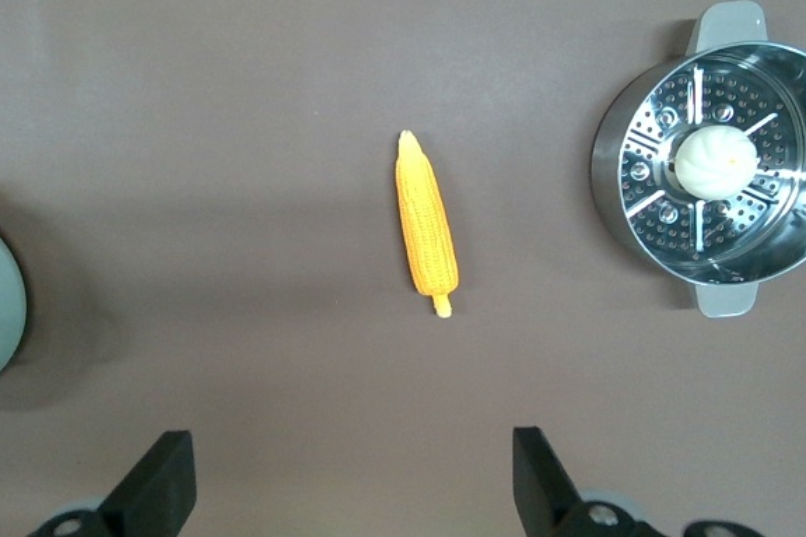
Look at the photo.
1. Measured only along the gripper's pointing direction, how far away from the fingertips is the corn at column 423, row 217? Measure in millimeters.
Approx. 412 millimeters.
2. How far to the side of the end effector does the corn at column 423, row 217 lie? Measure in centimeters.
My estimate is 4.9 centimeters to the right.
